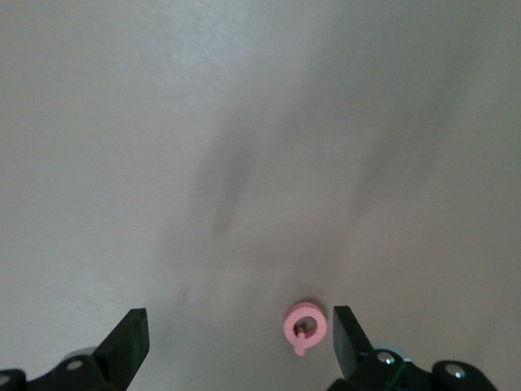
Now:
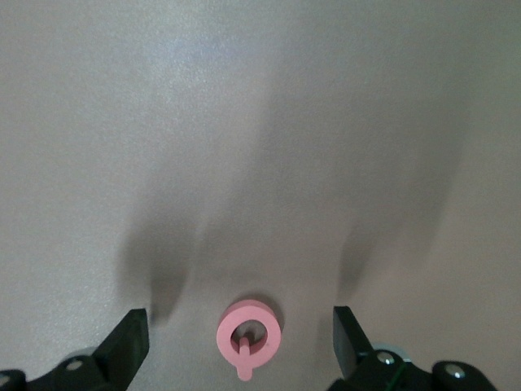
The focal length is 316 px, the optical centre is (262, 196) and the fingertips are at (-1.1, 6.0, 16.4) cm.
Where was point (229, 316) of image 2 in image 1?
[293, 313]
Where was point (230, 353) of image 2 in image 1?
[292, 337]
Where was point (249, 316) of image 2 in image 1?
[306, 313]
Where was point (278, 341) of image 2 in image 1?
[324, 331]
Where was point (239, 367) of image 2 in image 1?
[296, 347]
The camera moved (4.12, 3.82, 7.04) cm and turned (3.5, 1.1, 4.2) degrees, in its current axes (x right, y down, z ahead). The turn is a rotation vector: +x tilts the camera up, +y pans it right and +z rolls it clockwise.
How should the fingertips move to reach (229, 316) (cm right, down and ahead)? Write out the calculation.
Match in image 1: (293, 313)
Lens distortion: small
With the camera's turn undone = (293, 313) rotated by (-3.5, -1.1, -4.2) degrees = (297, 333)
Parallax in x = 297 - 229 = 68 px
Pixels from centre = 297 - 262 = 35 px
Depth = (focal length · move right - pixels from centre · move ahead) / parallax = (316 · 4.12 - 35 · 7.04) / 68 = (1301.92 - 246.4) / 68 = 1055.52 / 68 = 15.5 cm
Right of the camera = (x - centre x) · depth / focal length = (229 - 262) · 15.5 / 316 = -1.6 cm
Down from the camera = (y - centre y) · depth / focal length = (316 - 196) · 15.5 / 316 = 5.9 cm
Offset = (right, down, depth) - fingertips = (-1.6, 5.9, 15.5) - (-1.1, 6.0, 16.4) = (-0.5, -0.1, -0.9) cm
Between the fingers? yes
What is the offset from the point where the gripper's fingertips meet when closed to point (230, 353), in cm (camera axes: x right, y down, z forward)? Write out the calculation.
Match in image 1: (292, 337)
Lens distortion: small
With the camera's turn undone = (292, 337) rotated by (-3.5, -1.1, -4.2) degrees = (298, 358)
Parallax in x = 298 - 230 = 68 px
Pixels from centre = 298 - 262 = 36 px
Depth = (focal length · move right - pixels from centre · move ahead) / parallax = (316 · 4.12 - 36 · 7.04) / 68 = (1301.92 - 253.44) / 68 = 1048.48 / 68 = 15.4 cm
Right of the camera = (x - centre x) · depth / focal length = (230 - 262) · 15.4 / 316 = -1.6 cm
Down from the camera = (y - centre y) · depth / focal length = (353 - 196) · 15.4 / 316 = 7.7 cm
Offset = (right, down, depth) - fingertips = (-1.6, 7.7, 15.4) - (-1.1, 6.0, 16.4) = (-0.5, 1.7, -1.0) cm
Between the fingers? maybe
